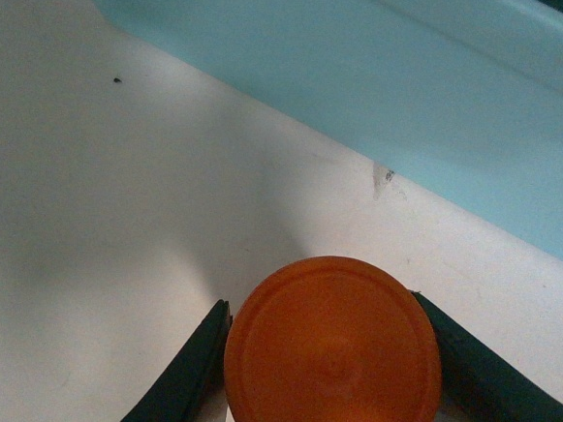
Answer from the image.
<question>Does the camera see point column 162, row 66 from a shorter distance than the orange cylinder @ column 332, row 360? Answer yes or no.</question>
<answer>no</answer>
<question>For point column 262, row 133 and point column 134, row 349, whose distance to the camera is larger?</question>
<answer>point column 262, row 133</answer>
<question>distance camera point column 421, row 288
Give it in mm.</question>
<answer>167 millimeters</answer>
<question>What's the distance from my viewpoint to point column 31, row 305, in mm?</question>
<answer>154 millimeters</answer>
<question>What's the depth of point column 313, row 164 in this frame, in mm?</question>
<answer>177 millimeters</answer>
